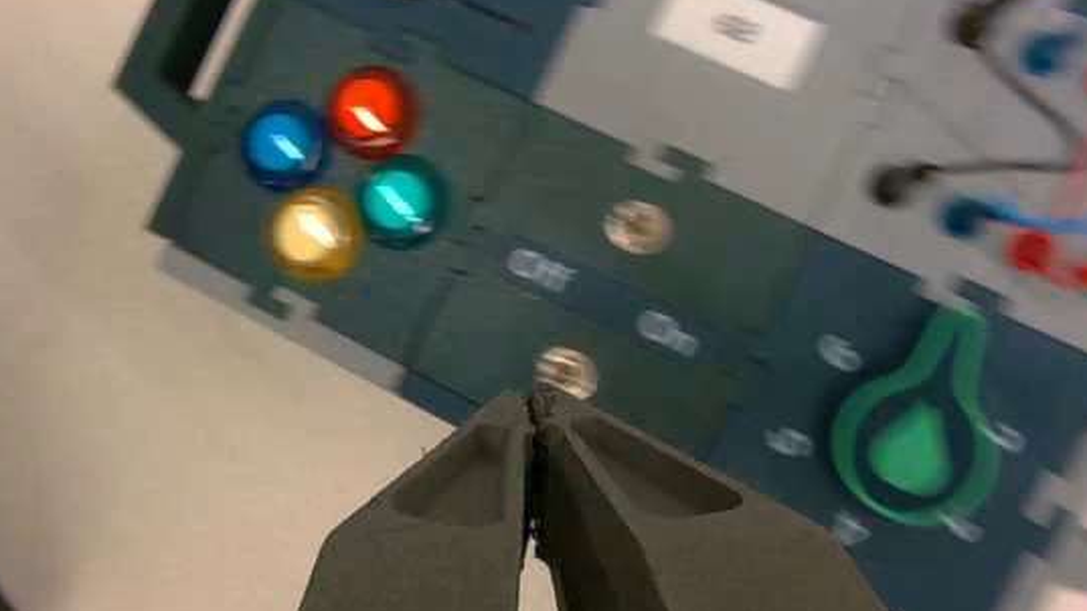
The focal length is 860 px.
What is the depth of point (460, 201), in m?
0.29
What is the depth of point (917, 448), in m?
0.25
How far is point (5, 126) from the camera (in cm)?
42.5
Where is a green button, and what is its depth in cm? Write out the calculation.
Location: (401, 201)
Edge pixels: (388, 162), (414, 241)
Apparent size = √((414 − 388)² + (241 − 162)²) = 83 px
Actual size ≈ 2.8 cm
Distance from the camera = focal length × actual size ÷ apparent size = 860 × 2.8 ÷ 83 = 29.0 cm
